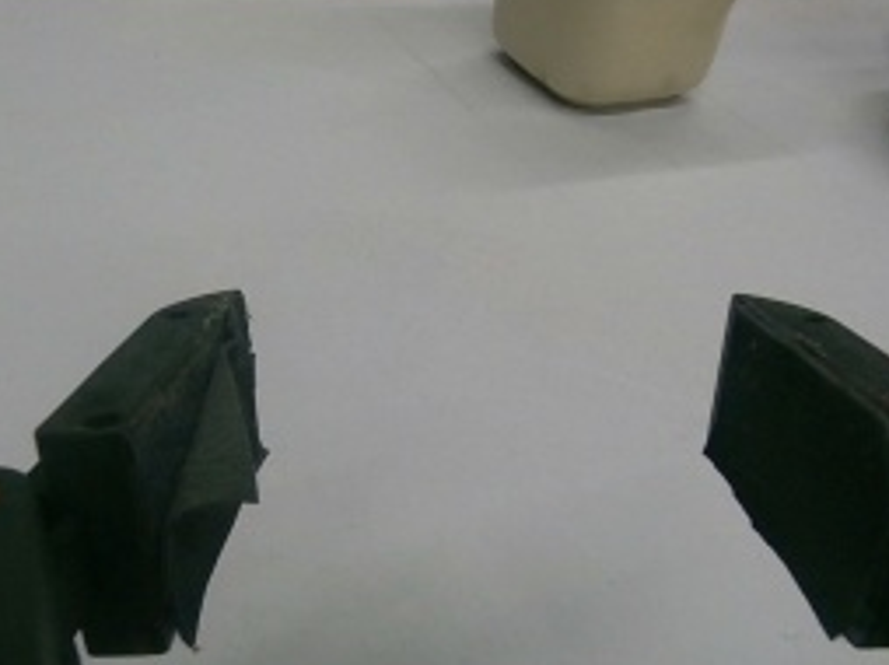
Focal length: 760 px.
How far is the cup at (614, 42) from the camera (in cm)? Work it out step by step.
True size ≈ 9.3 cm
Opposite edges: (498, 42), (719, 42)
Size in pixels = 719 - 498 = 221 px
Distance = focal length × true size / size in pixels = 760 × 9.3 / 221 = 32.0 cm
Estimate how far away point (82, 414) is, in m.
0.076
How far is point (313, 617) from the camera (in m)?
0.144
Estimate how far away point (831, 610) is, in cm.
8.5
